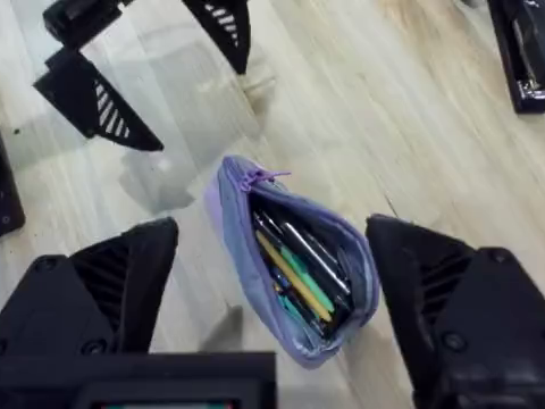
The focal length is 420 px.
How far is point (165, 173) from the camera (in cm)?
48.4
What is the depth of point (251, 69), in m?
0.530
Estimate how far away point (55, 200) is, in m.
0.473
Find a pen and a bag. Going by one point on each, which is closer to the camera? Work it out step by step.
Pen: at (268, 244), depth ≈ 41.7 cm
Bag: at (245, 185), depth ≈ 37.8 cm
Comparison: 37.8 < 41.7
Answer: bag
